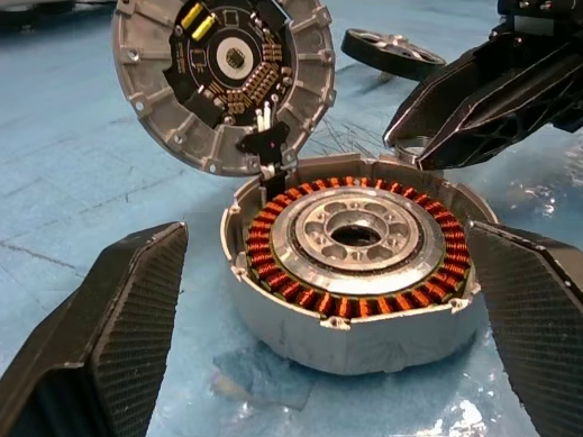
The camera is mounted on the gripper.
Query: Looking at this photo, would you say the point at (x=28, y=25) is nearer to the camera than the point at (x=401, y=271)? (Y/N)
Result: N
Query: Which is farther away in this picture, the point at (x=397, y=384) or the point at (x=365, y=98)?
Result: point at (x=365, y=98)
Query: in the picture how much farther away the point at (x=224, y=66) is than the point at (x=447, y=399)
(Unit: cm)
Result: 3.7
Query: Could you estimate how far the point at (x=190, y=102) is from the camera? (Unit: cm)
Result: 16.3
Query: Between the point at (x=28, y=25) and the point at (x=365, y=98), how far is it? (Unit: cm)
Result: 47.1
